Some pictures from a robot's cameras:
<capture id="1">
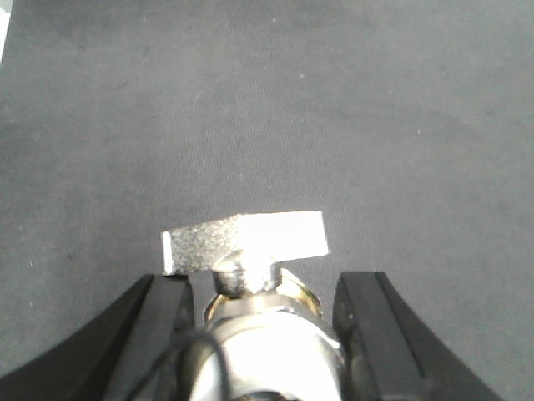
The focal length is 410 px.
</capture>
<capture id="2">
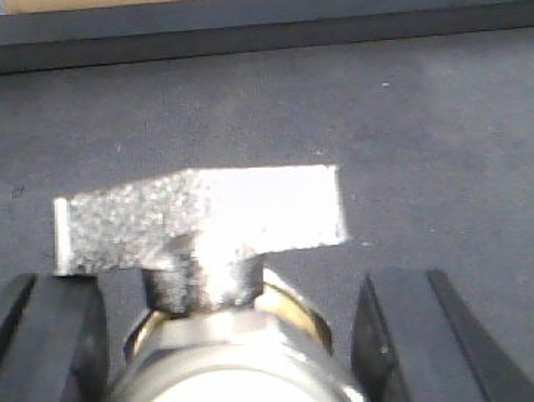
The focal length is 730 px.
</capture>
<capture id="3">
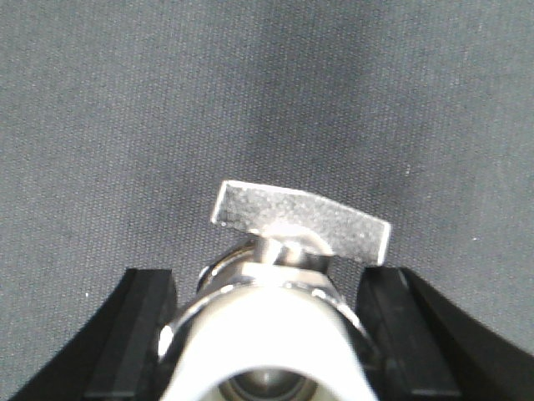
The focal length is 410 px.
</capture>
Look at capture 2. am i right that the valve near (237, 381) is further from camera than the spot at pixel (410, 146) no
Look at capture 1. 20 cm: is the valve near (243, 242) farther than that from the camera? no
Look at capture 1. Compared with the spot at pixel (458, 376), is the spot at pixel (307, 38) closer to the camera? no
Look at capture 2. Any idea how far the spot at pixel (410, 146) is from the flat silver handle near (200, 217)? 63.0 cm
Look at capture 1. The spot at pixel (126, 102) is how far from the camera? 56.9 cm
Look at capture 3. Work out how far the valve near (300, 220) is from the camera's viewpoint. 10.2 cm
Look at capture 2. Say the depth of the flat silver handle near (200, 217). 11.3 cm
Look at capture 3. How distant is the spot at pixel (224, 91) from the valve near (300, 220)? 13.0 cm
